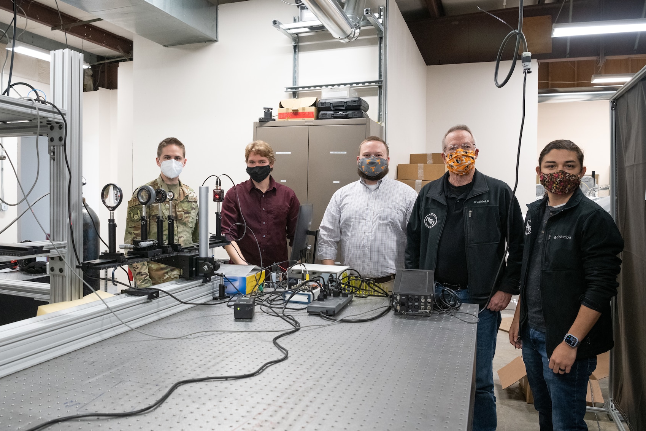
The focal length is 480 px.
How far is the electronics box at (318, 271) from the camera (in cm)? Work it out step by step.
Opposite edges: (287, 270), (342, 273)
Real size ≈ 23.5 cm
Size in pixels = √((342 - 287)² + (273 - 270)²) = 55 px
Distance from the camera = focal length · real size / size in pixels = 480 · 23.5 / 55 = 205.1 cm
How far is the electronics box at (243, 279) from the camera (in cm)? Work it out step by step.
Opposite edges: (216, 272), (265, 274)
Real size ≈ 20.5 cm
Size in pixels = √((265 - 216)² + (274 - 272)²) = 49 px
Distance from the camera = focal length · real size / size in pixels = 480 · 20.5 / 49 = 200.8 cm
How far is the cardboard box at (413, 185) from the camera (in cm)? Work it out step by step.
Opposite edges: (397, 180), (431, 181)
Real size ≈ 30.8 cm
Size in pixels = √((431 - 397)² + (181 - 180)²) = 34 px
Distance from the camera = focal length · real size / size in pixels = 480 · 30.8 / 34 = 434.8 cm
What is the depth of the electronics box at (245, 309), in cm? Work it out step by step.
Opposite edges: (244, 296), (244, 319)
Real size ≈ 7.8 cm
Size in pixels = 319 - 296 = 23 px
Distance from the camera = focal length · real size / size in pixels = 480 · 7.8 / 23 = 162.8 cm
